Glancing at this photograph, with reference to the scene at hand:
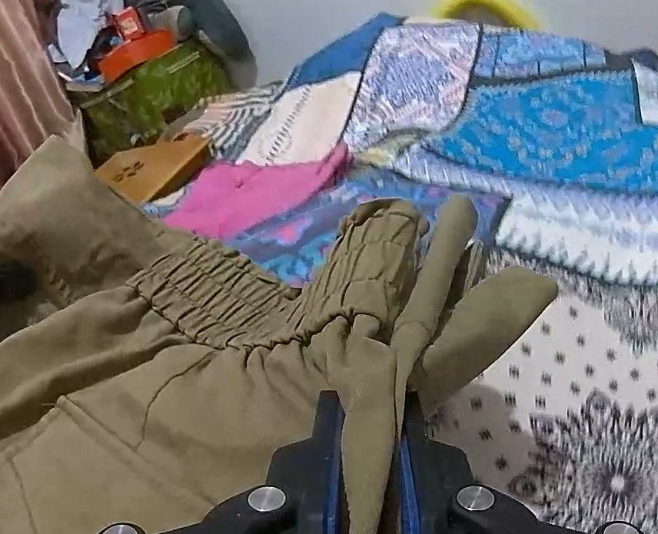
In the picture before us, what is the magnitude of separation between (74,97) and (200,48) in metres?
0.54

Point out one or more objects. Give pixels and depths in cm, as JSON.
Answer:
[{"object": "elastic waistband", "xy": [253, 297], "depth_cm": 20.3}]

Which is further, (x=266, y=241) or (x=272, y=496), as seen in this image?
(x=266, y=241)

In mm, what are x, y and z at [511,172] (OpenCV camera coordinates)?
(160, -85, 394)

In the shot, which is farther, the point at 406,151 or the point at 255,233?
the point at 406,151

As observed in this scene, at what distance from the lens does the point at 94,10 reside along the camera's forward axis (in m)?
1.69

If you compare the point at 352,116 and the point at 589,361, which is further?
the point at 352,116

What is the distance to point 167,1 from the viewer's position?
1.50m

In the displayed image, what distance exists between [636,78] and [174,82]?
1514mm

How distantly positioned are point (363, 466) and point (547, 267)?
236 millimetres

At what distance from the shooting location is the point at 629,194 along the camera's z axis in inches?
13.04

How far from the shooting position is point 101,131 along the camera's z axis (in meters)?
1.68

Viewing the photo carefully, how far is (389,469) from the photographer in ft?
0.32

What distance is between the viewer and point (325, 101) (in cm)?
69.9

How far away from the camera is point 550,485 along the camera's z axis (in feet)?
0.59

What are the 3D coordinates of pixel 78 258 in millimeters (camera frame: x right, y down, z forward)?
(-137, -6, 234)

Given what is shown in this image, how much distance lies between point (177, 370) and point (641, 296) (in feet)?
0.88

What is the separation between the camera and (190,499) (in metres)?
0.13
